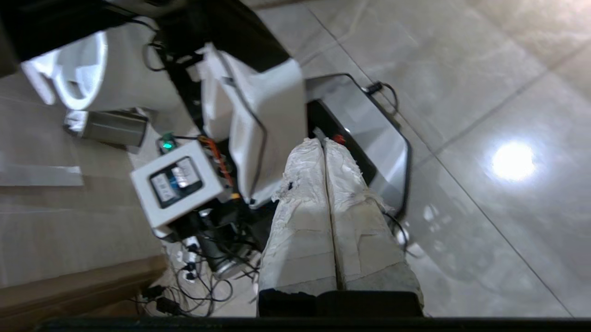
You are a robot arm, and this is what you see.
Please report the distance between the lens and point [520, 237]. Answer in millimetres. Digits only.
685
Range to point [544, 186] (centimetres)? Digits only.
66
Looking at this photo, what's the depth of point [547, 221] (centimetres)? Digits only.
66
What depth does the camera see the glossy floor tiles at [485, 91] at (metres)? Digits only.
0.73
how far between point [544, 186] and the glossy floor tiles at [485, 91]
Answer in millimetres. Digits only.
254
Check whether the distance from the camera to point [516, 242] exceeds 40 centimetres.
Yes
